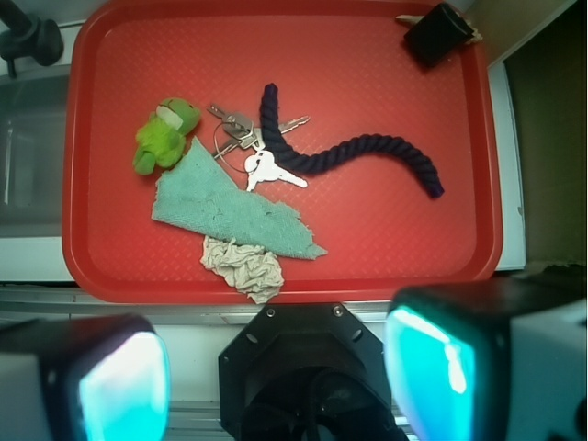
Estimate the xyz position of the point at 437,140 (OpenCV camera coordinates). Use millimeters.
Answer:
(156, -84, 292)

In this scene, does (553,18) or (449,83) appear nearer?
(553,18)

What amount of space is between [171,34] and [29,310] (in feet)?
0.99

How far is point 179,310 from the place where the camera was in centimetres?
27.3

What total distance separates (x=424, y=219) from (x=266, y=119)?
0.17 m

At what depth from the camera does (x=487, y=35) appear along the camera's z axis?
286 millimetres

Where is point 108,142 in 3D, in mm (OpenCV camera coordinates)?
(-162, -78, 281)

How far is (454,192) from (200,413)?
12.49 inches

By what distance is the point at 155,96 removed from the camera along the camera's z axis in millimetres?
285

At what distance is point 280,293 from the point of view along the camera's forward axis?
266mm

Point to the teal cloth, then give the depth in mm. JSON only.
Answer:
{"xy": [229, 209], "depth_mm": 268}

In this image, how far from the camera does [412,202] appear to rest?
11.27 inches

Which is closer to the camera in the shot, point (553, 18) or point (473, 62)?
point (553, 18)

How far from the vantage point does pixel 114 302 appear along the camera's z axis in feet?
0.87

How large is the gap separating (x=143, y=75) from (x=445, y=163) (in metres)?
0.31

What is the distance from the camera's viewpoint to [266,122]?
0.894 feet

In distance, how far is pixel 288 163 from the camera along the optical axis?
272mm

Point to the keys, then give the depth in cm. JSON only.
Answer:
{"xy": [256, 155], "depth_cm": 27.9}
